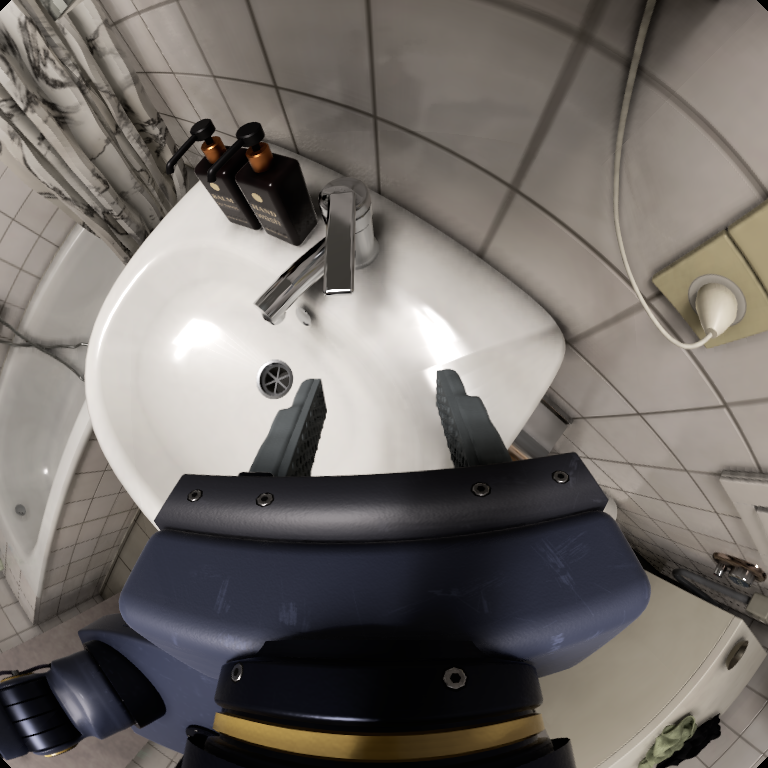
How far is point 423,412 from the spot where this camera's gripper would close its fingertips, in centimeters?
17.1

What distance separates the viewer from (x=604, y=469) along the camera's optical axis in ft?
2.002

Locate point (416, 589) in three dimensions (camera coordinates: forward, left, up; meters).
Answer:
(0.047, -0.006, -0.035)

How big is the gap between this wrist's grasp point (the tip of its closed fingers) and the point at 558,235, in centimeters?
21.5

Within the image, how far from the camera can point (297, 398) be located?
14.2 centimetres

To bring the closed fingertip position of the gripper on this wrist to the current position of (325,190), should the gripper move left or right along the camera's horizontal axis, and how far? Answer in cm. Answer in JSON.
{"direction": "left", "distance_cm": 5.0}

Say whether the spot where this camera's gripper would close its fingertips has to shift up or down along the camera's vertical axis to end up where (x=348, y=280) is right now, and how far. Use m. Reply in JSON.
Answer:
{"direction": "up", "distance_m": 0.080}

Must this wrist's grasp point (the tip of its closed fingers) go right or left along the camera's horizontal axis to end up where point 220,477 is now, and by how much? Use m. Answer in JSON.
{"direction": "left", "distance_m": 0.042}

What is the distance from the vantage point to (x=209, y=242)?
365mm

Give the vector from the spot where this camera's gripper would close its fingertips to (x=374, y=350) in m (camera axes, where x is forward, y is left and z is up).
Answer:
(0.174, 0.008, 0.039)

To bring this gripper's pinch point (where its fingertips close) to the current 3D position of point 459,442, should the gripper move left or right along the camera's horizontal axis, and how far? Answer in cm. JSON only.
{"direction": "right", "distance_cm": 2.9}

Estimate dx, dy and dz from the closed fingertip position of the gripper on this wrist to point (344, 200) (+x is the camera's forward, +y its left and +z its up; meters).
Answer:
(0.074, 0.031, 0.157)

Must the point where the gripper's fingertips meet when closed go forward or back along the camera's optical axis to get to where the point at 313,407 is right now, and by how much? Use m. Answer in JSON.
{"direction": "back", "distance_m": 0.024}

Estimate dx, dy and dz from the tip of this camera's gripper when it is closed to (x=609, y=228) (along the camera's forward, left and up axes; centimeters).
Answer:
(2.0, -17.4, 12.2)

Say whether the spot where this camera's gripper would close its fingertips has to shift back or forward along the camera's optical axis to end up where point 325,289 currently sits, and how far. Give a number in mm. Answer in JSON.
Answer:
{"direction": "forward", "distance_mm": 65}

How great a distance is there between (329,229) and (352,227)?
0.061 feet

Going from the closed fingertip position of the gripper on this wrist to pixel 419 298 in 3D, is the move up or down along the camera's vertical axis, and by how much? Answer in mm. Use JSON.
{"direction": "up", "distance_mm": 97}

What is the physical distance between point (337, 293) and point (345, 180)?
11.8cm

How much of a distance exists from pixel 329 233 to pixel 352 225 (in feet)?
0.064

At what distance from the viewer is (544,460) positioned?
74 mm
